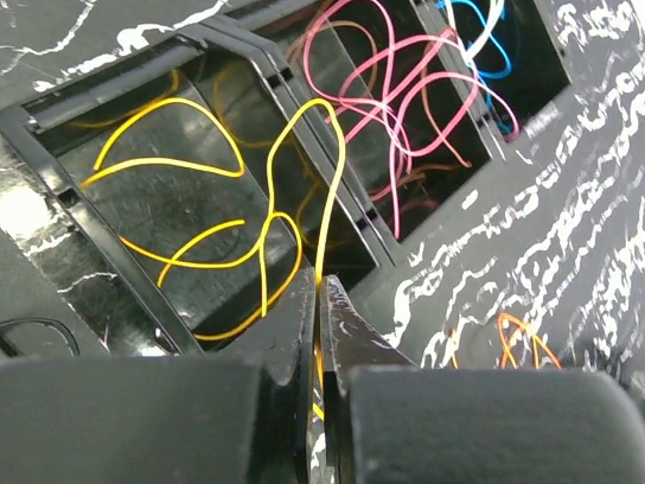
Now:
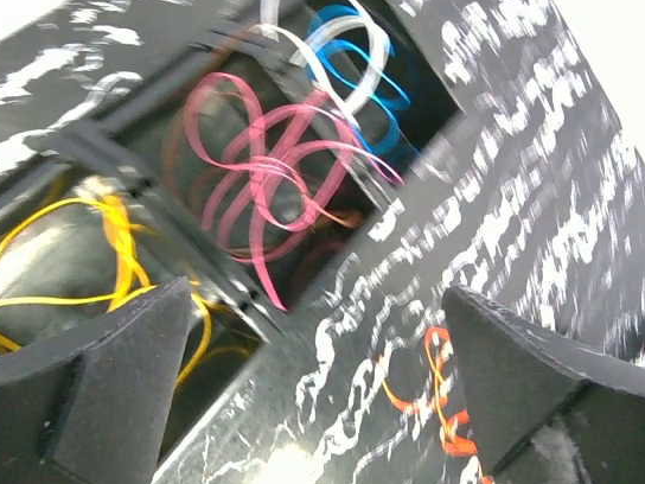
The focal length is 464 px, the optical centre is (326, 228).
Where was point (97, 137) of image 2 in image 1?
[236, 29]
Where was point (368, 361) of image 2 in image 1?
[441, 333]
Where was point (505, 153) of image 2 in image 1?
[584, 154]
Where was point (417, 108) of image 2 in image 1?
[519, 80]
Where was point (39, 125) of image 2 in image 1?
[165, 21]
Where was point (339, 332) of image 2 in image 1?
[417, 297]
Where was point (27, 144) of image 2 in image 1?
[150, 37]
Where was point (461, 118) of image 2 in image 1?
[571, 90]
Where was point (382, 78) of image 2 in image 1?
[489, 46]
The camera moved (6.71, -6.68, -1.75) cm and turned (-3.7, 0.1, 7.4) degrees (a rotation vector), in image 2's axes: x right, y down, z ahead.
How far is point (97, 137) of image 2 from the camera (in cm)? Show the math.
Match in image 1: (236, 29)
Lens distortion: small
Corrected for the turn = (236, 29) rotated by (3.7, -0.1, -7.4) degrees = (205, 6)
Parallax in y = 6 - 137 = -131 px
Pixels from centre = 6 - 228 = -222 px
Depth = (focal length × move down - pixels from centre × move ahead) / parallax = (464 × (-6.68) - (-222) × (-1.75)) / (-131) = (-3099.52 - 388.5) / (-131) = -3488.02 / (-131) = 26.6 cm
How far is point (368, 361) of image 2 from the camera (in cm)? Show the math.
Match in image 1: (441, 333)
Lens distortion: small
Corrected for the turn = (441, 333) rotated by (3.7, -0.1, -7.4) degrees = (449, 287)
Parallax in x = 449 - 368 = 81 px
Pixels from centre = 449 - 326 = 123 px
Depth = (focal length × move right - pixels from centre × move ahead) / parallax = (464 × 6.71 - 123 × (-1.75)) / 81 = (3113.44 - (-215.25)) / 81 = 3328.69 / 81 = 41.1 cm
